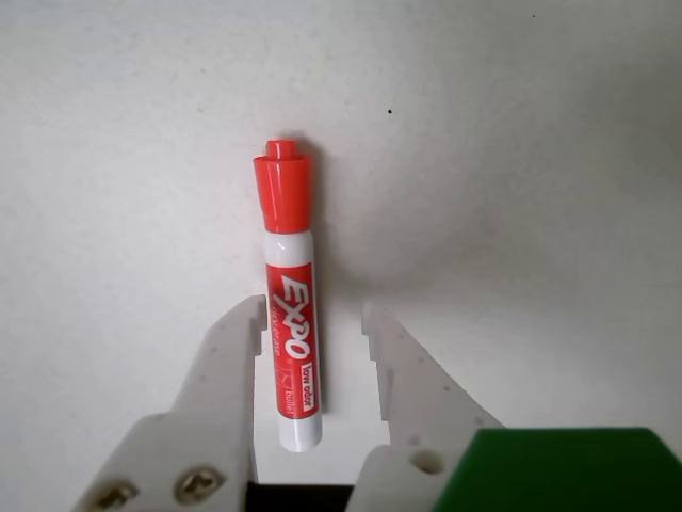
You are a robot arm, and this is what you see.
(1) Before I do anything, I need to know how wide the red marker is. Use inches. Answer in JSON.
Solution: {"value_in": 0.7}
